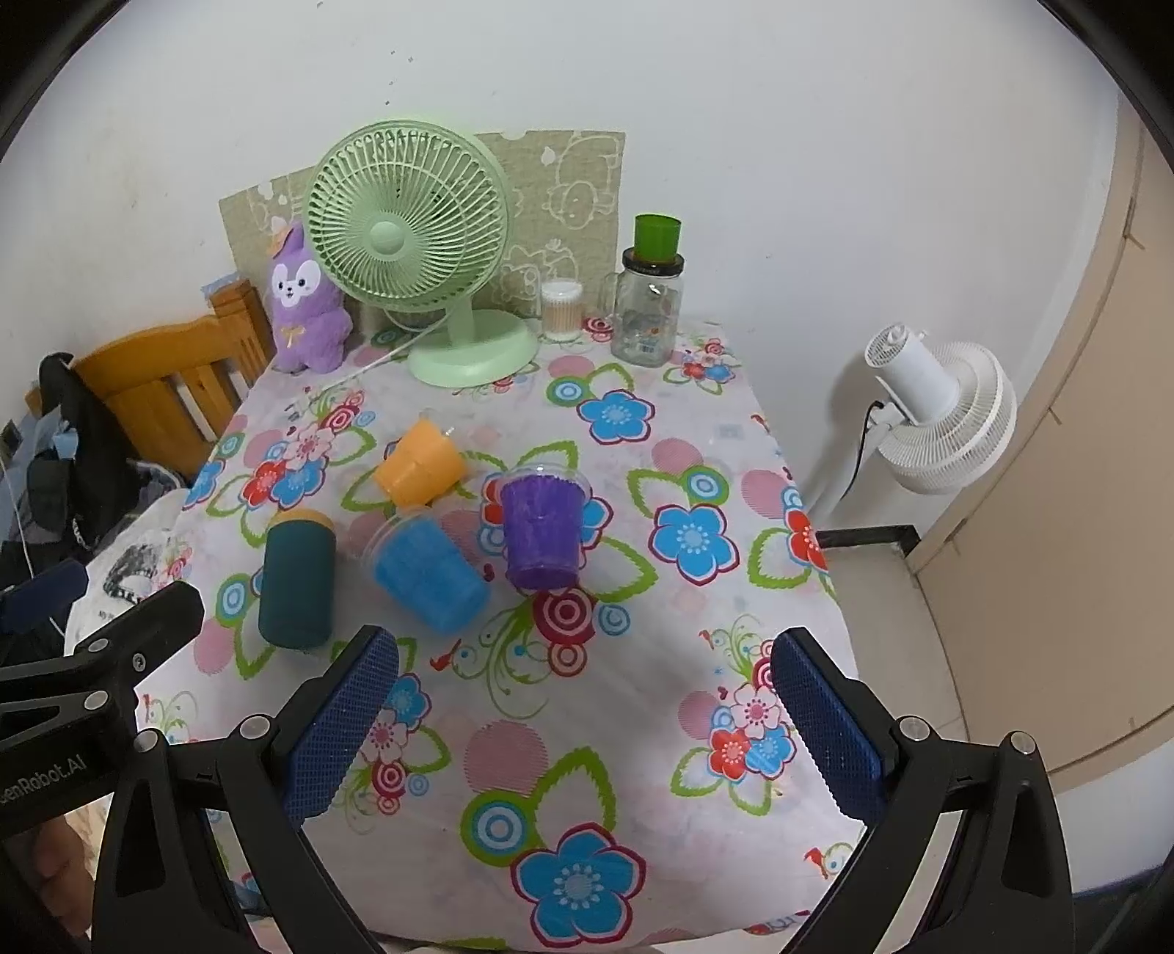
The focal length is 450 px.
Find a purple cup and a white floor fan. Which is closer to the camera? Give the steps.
Purple cup: pixel (544, 498), depth: about 33.6 cm
White floor fan: pixel (947, 422), depth: about 53.1 cm
Depths: 33.6 < 53.1
Closer to the camera: purple cup
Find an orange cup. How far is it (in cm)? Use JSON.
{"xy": [425, 461], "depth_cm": 37.5}
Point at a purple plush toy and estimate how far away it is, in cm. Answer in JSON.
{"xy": [312, 326], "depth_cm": 50.5}
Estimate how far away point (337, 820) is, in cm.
22.8
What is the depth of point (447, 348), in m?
0.544
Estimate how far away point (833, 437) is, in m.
0.870
